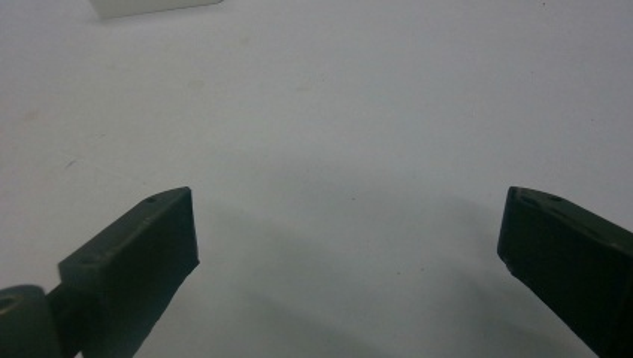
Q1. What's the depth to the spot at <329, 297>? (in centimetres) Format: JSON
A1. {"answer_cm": 10.7}

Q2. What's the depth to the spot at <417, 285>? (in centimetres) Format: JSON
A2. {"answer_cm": 10.7}

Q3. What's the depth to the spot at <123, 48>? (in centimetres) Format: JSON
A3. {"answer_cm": 20.2}

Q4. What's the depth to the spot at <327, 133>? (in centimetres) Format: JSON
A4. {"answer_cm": 14.7}

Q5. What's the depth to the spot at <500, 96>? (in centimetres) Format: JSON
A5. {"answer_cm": 15.1}

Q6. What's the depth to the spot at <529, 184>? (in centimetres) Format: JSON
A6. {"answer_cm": 12.4}

